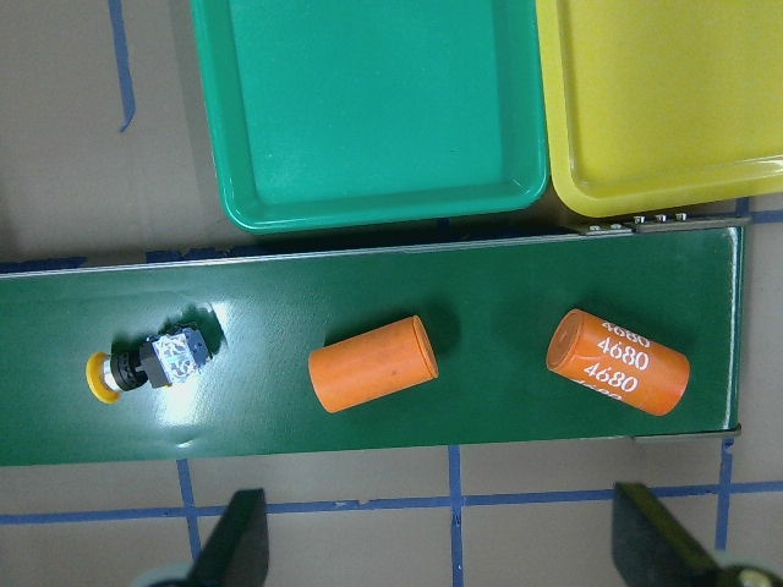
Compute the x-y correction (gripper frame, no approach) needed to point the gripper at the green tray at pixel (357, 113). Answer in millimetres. Go 41 mm to the left and 166 mm up.
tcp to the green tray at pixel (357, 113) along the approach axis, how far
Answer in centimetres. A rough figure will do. Looks like 30 cm.
